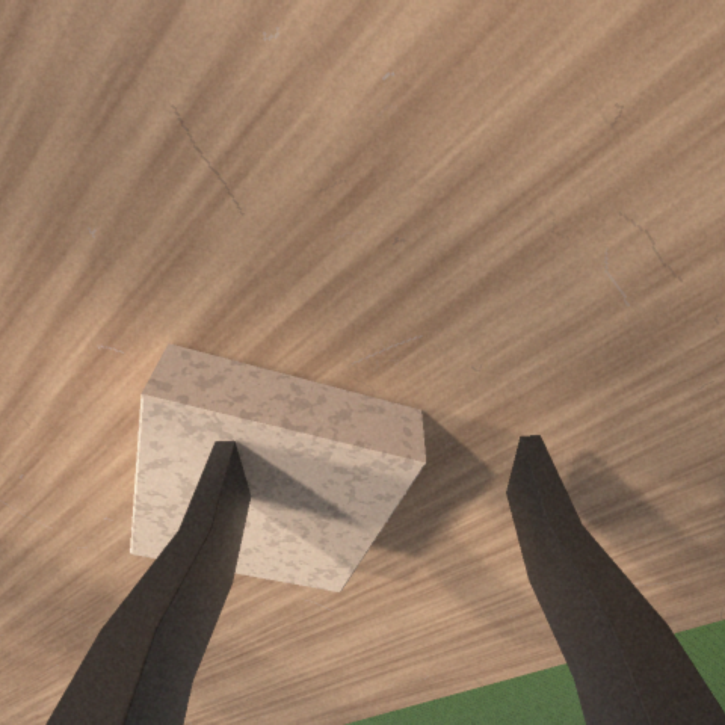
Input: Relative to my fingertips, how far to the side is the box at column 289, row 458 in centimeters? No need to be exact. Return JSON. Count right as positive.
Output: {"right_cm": -2}
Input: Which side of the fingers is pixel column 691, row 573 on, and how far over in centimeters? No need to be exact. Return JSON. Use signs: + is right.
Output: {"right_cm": 13}
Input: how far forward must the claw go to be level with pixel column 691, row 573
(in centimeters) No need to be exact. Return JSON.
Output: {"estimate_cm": 2}
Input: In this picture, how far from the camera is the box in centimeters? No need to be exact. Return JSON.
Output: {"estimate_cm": 13}
